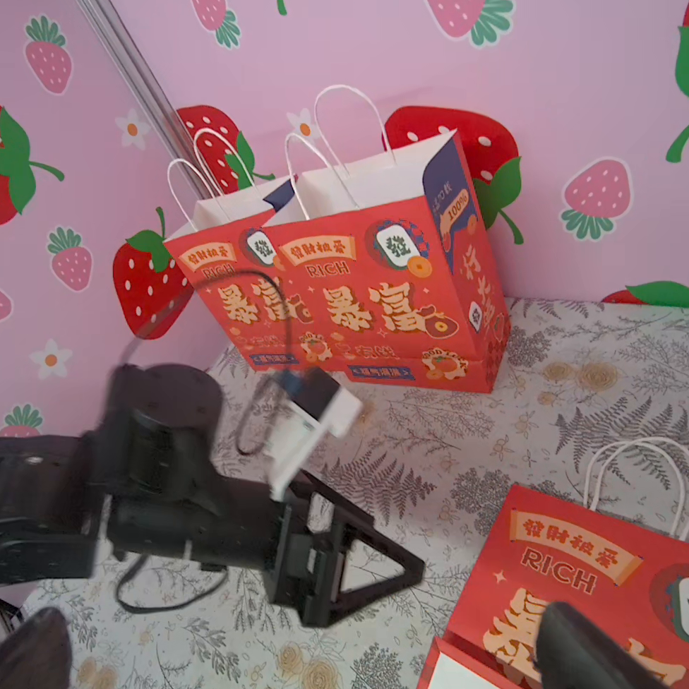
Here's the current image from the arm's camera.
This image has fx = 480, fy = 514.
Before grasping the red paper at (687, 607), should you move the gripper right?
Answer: Yes
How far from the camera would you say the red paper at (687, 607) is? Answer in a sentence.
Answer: The z-distance from the camera to the red paper at (687, 607) is 37 centimeters.
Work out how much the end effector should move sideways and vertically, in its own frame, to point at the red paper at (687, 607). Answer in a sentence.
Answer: The sideways and vertical offset from the gripper's axis to the red paper at (687, 607) is 30 centimeters right and 24 centimeters down.
